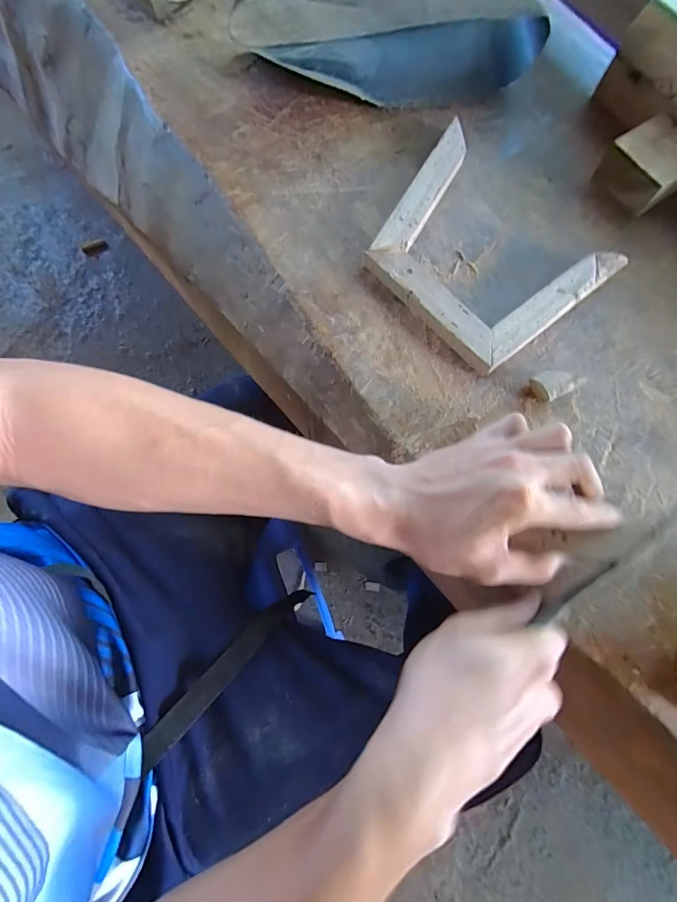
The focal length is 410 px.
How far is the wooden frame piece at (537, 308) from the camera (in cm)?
34.3
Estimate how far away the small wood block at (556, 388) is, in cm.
31.8
